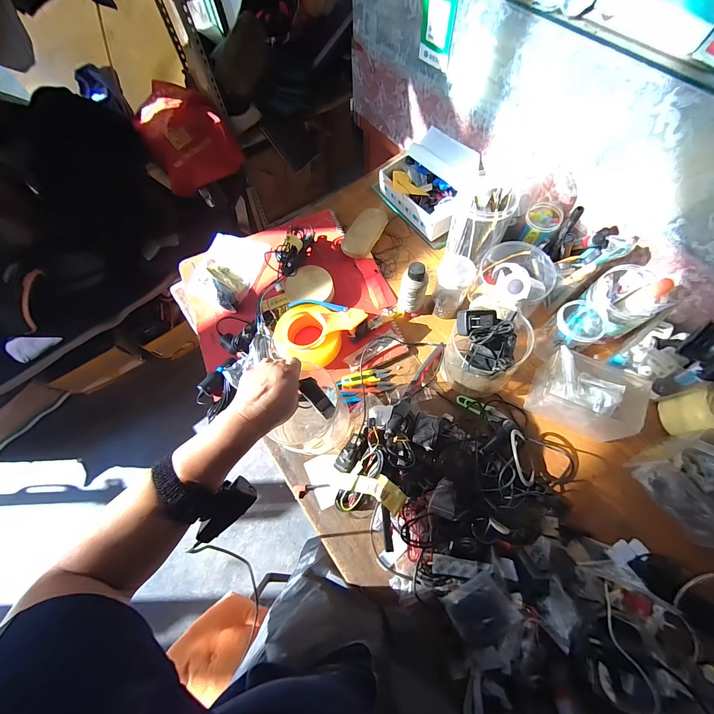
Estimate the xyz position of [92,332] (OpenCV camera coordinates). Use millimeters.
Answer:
(-953, -88, 1155)

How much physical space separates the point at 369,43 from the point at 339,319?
0.695m

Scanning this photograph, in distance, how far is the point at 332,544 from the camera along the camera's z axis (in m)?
0.507

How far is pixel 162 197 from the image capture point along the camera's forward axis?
1.193 metres

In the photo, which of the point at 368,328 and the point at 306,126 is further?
the point at 306,126

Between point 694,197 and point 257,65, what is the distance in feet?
4.656

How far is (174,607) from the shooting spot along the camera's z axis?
42.62 inches

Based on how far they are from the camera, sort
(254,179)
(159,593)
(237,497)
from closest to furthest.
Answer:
(237,497), (159,593), (254,179)

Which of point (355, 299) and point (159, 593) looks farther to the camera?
point (159, 593)

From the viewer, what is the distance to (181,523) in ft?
1.039

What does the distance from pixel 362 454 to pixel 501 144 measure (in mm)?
647

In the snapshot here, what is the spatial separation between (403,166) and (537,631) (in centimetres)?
87.3

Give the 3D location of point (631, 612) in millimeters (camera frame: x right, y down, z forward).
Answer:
(377, 350, 439)

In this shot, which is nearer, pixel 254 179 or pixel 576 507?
pixel 576 507

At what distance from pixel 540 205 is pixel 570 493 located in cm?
52.8

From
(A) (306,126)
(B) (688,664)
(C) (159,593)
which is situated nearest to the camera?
(B) (688,664)

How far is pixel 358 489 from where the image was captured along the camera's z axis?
49.4 cm

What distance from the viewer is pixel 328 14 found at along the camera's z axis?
3.910 feet

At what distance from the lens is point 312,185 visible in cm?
163.8

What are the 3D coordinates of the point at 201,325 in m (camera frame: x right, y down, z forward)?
(-0.324, -0.065, 0.666)

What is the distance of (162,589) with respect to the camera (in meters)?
1.092

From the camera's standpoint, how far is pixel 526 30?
0.497 m

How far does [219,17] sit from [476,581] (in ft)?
6.241
